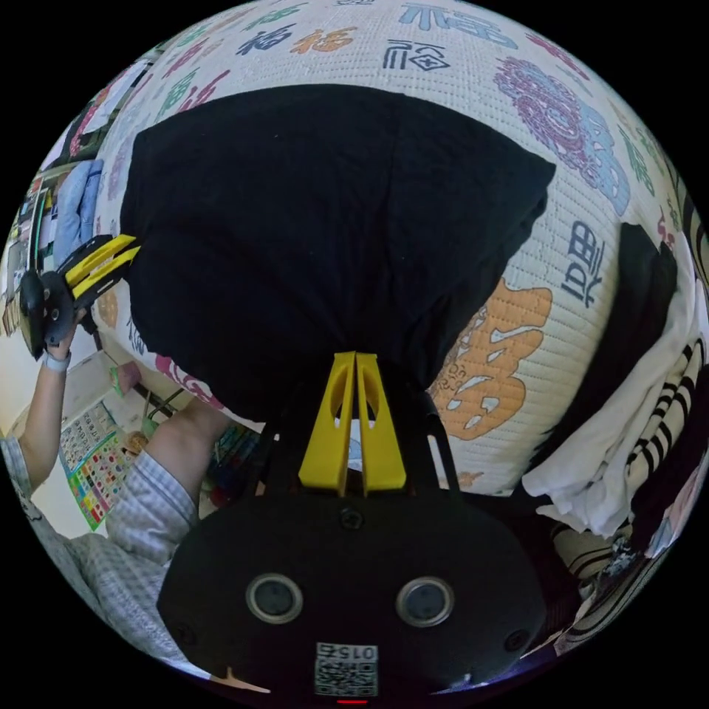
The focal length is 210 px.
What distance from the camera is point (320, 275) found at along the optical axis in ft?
0.407

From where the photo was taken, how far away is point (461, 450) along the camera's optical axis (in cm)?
17.5

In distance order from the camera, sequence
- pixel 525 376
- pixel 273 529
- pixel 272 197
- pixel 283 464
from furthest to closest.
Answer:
pixel 525 376 → pixel 272 197 → pixel 283 464 → pixel 273 529

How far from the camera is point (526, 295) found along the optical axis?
0.105 meters

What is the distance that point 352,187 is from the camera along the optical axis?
0.095m

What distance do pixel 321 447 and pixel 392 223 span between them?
0.386ft

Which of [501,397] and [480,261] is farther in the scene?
[501,397]

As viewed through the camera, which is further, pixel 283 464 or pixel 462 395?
pixel 462 395

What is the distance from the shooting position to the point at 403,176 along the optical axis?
88mm

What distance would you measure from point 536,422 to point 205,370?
0.321 metres

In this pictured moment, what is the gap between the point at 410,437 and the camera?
2.82 inches

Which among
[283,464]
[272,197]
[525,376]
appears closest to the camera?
[283,464]

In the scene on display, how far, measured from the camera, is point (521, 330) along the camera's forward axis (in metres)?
0.116

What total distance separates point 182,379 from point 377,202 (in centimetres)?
28.6

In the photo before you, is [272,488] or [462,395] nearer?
[272,488]

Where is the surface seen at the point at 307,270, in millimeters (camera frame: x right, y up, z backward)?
(-32, 57, -124)

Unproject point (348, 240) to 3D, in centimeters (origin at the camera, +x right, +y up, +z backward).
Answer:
(-0.5, 7.2, -11.3)

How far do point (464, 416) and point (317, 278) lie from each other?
15.5 centimetres

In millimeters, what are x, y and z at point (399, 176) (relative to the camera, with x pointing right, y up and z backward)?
(24, 102, -88)

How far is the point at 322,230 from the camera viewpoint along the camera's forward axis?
0.111m

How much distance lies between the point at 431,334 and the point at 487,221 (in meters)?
0.078

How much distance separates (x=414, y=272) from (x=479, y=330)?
0.189 feet

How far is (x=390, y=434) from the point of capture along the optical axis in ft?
0.235
